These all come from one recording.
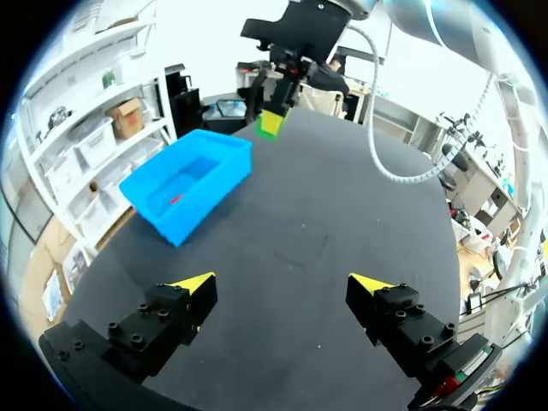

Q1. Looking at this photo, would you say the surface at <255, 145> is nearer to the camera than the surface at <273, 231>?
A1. No.

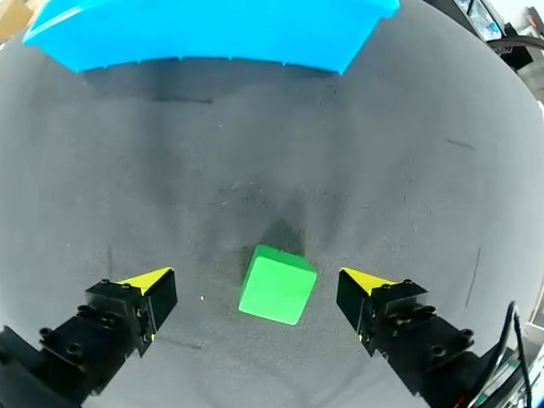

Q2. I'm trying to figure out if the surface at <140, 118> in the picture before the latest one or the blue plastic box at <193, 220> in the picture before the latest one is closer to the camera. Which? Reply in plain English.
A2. Comparing how far the surface at <140, 118> in the picture before the latest one and the blue plastic box at <193, 220> in the picture before the latest one are from the camera, the nearer is the blue plastic box at <193, 220> in the picture before the latest one.

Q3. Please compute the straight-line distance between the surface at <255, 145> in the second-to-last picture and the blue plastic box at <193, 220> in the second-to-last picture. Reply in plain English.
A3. The straight-line distance between the surface at <255, 145> in the second-to-last picture and the blue plastic box at <193, 220> in the second-to-last picture is 0.282 m.

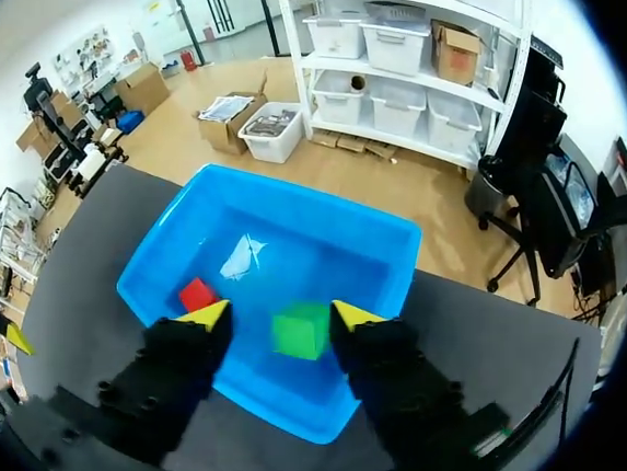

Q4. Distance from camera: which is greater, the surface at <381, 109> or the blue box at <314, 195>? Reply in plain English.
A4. For the surface at <381, 109> versus the blue box at <314, 195>, the deeper object is the surface at <381, 109>.

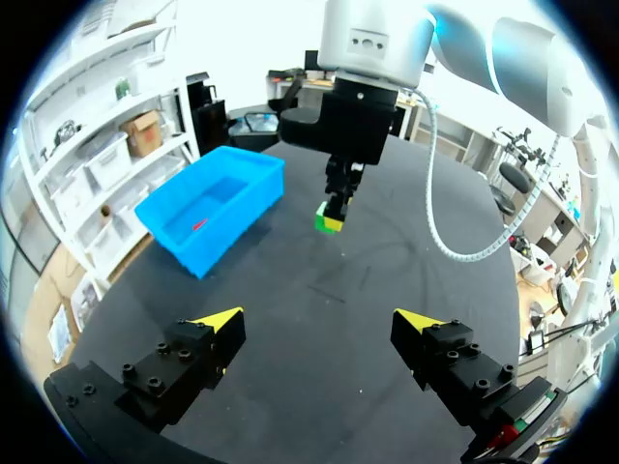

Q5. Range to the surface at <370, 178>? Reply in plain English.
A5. The surface at <370, 178> sits 0.442 m from the camera.

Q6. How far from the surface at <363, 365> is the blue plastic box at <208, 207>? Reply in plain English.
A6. The surface at <363, 365> lies at a distance from the blue plastic box at <208, 207> of about 0.357 m.

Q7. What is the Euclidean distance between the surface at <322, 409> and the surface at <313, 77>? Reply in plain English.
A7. The distance from the surface at <322, 409> to the surface at <313, 77> is 3.445 m.

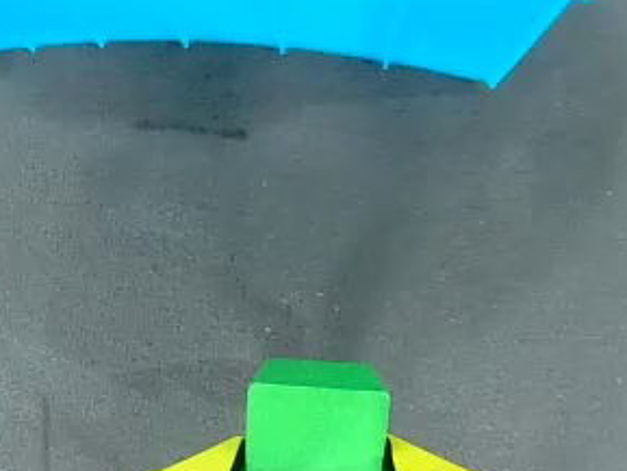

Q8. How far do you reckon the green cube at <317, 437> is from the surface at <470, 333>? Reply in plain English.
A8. Straight-line distance, the green cube at <317, 437> to the surface at <470, 333>: 0.062 m.

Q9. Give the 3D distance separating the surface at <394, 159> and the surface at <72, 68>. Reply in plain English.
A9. From the surface at <394, 159> to the surface at <72, 68> it is 0.120 m.

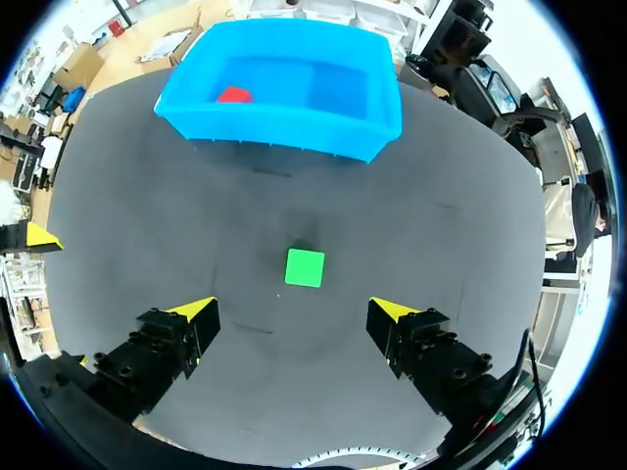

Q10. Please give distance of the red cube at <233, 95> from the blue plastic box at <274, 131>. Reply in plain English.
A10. The straight-line distance between the red cube at <233, 95> and the blue plastic box at <274, 131> is 0.069 m.

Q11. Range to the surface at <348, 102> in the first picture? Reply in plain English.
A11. The estimated depth of the surface at <348, 102> in the first picture from the camera is 1.871 m.

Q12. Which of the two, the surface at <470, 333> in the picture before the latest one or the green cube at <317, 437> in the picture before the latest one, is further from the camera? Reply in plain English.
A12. Of the surface at <470, 333> in the picture before the latest one and the green cube at <317, 437> in the picture before the latest one, the camera is farther from the surface at <470, 333> in the picture before the latest one.

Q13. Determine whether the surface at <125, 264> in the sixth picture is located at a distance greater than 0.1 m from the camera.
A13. Yes.

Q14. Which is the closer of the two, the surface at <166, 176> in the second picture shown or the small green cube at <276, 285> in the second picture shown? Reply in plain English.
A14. Between the surface at <166, 176> in the second picture shown and the small green cube at <276, 285> in the second picture shown, the lens is nearest to the small green cube at <276, 285> in the second picture shown.

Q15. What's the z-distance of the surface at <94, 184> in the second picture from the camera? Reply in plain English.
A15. From the lens, the surface at <94, 184> in the second picture is about 0.115 m away.

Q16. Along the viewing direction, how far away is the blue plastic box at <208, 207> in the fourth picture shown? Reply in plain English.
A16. The camera is separated from the blue plastic box at <208, 207> in the fourth picture shown by 0.340 m.

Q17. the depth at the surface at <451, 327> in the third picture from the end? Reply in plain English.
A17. The surface at <451, 327> in the third picture from the end sits 0.071 m from the camera.

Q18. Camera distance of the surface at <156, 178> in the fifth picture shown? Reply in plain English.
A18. The z-distance from the camera to the surface at <156, 178> in the fifth picture shown is 0.140 m.

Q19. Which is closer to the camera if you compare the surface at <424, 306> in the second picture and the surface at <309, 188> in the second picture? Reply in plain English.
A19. Of the two, the surface at <424, 306> in the second picture and the surface at <309, 188> in the second picture, the one nearest the camera is the surface at <424, 306> in the second picture.

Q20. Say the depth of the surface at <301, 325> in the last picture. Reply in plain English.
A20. Judging by eye, the surface at <301, 325> in the last picture is 0.187 m from the camera.

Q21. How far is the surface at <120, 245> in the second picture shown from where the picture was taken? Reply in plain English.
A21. The camera is separated from the surface at <120, 245> in the second picture shown by 0.117 m.

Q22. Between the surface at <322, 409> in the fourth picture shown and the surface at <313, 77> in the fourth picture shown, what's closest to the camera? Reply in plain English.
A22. Of the surface at <322, 409> in the fourth picture shown and the surface at <313, 77> in the fourth picture shown, the lower depth value goes to the surface at <322, 409> in the fourth picture shown.

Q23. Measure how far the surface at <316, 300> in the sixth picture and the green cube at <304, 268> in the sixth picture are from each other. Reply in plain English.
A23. The distance from the surface at <316, 300> in the sixth picture to the green cube at <304, 268> in the sixth picture is 0.045 m.

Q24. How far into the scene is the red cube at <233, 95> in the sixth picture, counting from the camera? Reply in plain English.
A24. The camera sees the red cube at <233, 95> in the sixth picture at a depth of 0.177 m.

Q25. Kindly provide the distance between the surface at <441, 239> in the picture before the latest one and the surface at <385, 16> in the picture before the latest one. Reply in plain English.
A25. Between the surface at <441, 239> in the picture before the latest one and the surface at <385, 16> in the picture before the latest one, the distance is 0.068 m.

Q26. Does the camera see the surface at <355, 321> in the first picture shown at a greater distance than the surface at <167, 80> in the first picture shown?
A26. No.

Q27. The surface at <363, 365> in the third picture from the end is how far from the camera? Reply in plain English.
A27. The surface at <363, 365> in the third picture from the end appears at a camera distance of 0.191 m.

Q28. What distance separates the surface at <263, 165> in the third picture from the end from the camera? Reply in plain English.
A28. Relative to the camera, the surface at <263, 165> in the third picture from the end sits at a depth of 0.341 m.

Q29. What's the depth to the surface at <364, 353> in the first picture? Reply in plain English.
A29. From where the picture was taken, the surface at <364, 353> in the first picture is about 0.160 m away.

